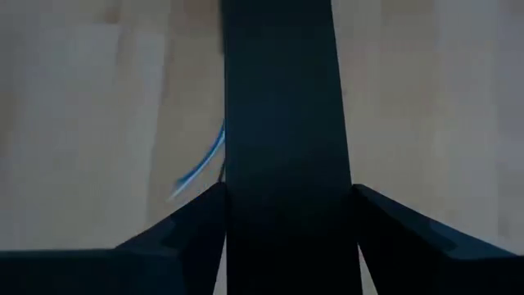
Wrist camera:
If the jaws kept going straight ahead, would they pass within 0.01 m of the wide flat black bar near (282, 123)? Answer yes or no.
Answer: No
